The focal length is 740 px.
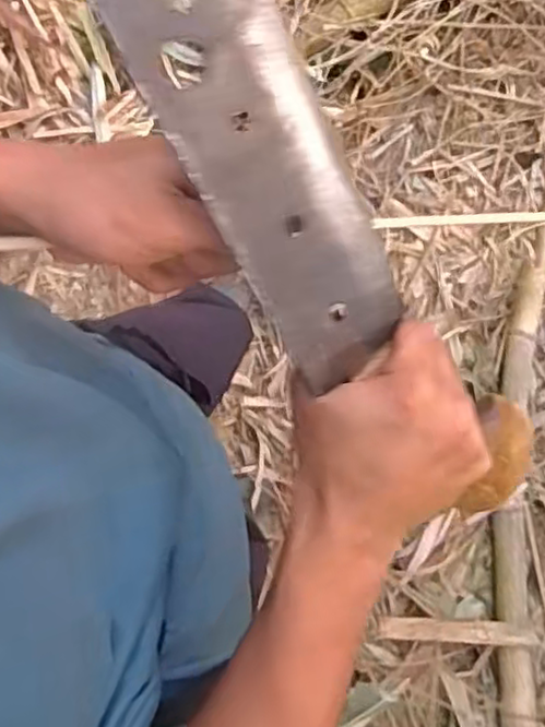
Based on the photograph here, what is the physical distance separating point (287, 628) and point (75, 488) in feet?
0.403

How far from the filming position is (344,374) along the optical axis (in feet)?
1.212

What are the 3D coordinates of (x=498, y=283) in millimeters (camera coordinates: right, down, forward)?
(490, -179, 1552)

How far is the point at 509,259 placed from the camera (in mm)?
1563

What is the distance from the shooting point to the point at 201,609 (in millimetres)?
502

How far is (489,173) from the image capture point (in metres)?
1.586

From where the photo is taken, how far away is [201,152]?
11.41 inches

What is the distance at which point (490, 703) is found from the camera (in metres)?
1.376

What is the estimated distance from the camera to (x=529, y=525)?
145.7cm

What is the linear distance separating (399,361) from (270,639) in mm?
147

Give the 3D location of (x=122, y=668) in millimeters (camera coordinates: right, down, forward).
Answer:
(-73, 149, 410)

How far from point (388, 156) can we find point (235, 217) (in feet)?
4.437

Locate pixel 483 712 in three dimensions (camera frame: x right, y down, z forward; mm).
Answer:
(372, 589, 1372)

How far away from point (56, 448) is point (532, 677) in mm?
1255

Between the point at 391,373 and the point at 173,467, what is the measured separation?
146 millimetres

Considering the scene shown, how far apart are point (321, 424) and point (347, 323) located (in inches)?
1.98

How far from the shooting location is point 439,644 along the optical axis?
1373 millimetres

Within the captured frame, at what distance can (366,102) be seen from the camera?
1.513 metres
